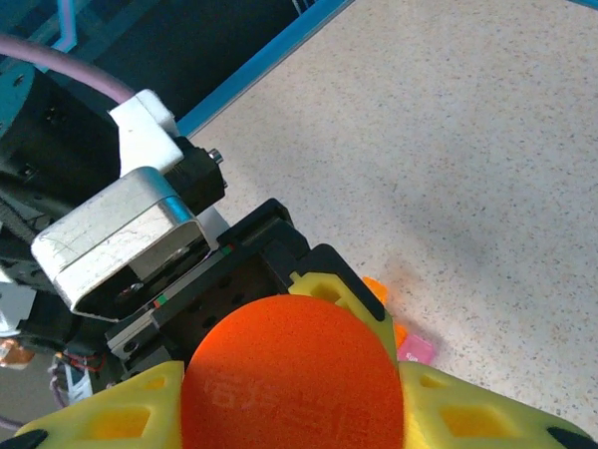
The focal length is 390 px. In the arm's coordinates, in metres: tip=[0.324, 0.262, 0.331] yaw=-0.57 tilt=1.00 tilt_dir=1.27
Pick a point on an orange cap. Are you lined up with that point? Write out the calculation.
Orange cap: at (292, 381)
Where the gripper would land if it went straight down: (294, 386)
Gap right in the picture ≈ 0.007 m
Gap up in the picture ≈ -0.002 m
Picture right, in the arm's axes = (cos(yaw), sin(yaw)) = (cos(-0.57), sin(-0.57)) = (0.842, -0.540)
Picture up, in the arm's axes = (-sin(yaw), cos(yaw)) = (0.540, 0.842)
Move = gap right × picture right + gap up × picture up = 0.007 × (0.842, -0.540) + (-0.002) × (0.540, 0.842) = (0.005, -0.005) m
New position = tip + move = (0.324, 0.262) + (0.005, -0.005) = (0.329, 0.257) m
Length of the move = √(0.005² + (-0.005)²) = 0.007 m
Lined up (within 0.02 m)? 0.007 < 0.02, so yes
